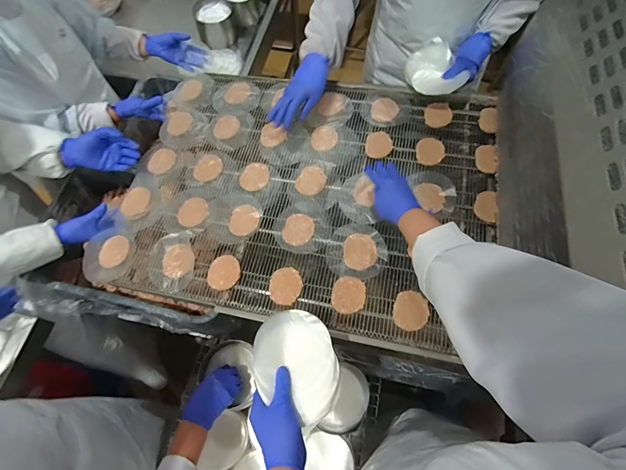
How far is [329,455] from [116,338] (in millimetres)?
709

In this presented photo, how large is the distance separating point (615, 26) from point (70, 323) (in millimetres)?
1283

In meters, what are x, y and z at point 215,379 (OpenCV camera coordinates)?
(-0.204, 0.302, 0.703)

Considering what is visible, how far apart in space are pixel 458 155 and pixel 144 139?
0.96m

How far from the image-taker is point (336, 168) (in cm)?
75.8

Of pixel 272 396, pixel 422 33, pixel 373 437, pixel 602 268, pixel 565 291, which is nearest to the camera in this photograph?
pixel 565 291

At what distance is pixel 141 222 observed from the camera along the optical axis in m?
0.74

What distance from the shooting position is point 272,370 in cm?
50.8

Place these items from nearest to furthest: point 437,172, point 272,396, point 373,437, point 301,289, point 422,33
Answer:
point 272,396 < point 301,289 < point 437,172 < point 422,33 < point 373,437

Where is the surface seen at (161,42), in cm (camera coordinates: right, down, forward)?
(-45.8, -58.1, 101.3)

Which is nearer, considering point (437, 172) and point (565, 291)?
point (565, 291)

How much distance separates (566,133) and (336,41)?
20.92 inches

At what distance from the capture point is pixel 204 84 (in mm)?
904

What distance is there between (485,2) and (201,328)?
0.98m

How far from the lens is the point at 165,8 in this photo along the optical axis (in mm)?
1326

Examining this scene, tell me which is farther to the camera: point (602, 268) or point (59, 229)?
point (59, 229)

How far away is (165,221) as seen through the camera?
2.399 feet

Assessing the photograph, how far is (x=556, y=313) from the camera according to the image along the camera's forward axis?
1.032ft

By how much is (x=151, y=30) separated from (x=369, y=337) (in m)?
1.35

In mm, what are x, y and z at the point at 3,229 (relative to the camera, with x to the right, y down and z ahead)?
(-711, -12, 768)

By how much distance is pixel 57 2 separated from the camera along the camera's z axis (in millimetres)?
923

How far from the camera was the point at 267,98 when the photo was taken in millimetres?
860

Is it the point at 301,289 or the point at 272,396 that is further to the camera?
the point at 301,289
